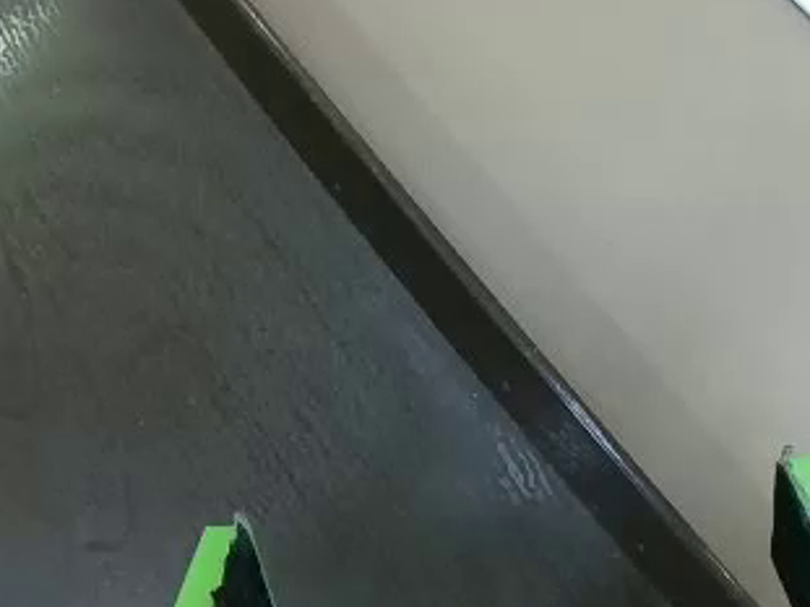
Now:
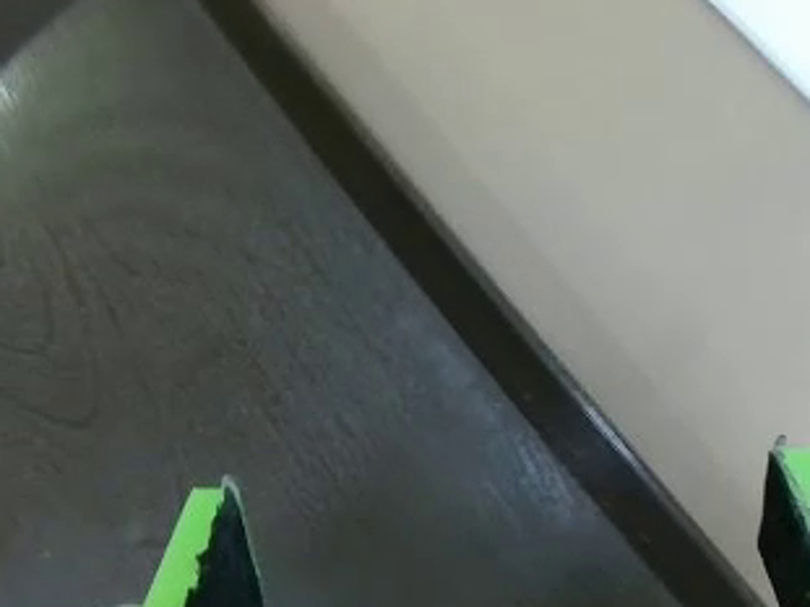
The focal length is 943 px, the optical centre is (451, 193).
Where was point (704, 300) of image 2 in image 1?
[707, 272]
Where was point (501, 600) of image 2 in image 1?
out of view
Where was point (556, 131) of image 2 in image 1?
[535, 80]
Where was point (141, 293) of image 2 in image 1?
[84, 273]
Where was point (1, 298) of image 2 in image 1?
out of view
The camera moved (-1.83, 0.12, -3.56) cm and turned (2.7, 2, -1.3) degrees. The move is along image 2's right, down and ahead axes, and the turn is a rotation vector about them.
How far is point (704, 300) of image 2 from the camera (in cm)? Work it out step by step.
In image 1: (707, 272)
Lens distortion: small
With the camera's turn undone = (707, 272) rotated by (-2.7, -2, 1.3) degrees = (671, 321)
Parallax in x = 671 − 704 = -33 px
Pixels from centre = 671 − 451 = 220 px
Depth = (focal length × move right − pixels from centre × move ahead) / parallax = (943 × (-1.83) − 220 × (-3.56)) / (-33) = (-1725.69 − (-783.2)) / (-33) = -942.49 / (-33) = 28.6 cm
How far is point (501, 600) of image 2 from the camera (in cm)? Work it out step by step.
In image 1: out of view, so can't triangulate
Estimated depth ≈ 26.5 cm
